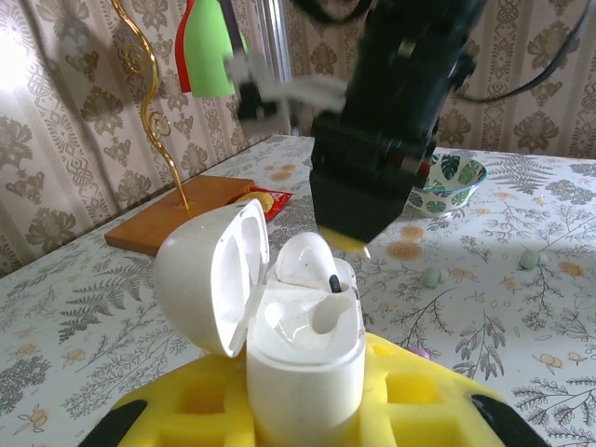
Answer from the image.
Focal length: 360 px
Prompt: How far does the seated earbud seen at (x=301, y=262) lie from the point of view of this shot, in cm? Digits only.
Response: 7.7

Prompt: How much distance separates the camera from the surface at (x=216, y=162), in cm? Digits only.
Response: 77.7

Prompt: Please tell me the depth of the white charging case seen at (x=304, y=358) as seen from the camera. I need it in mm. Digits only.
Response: 54

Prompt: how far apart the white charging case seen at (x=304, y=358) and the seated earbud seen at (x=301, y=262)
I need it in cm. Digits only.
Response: 2.6

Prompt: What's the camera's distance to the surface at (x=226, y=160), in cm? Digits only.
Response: 77.1

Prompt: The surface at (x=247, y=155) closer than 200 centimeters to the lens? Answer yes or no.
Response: yes

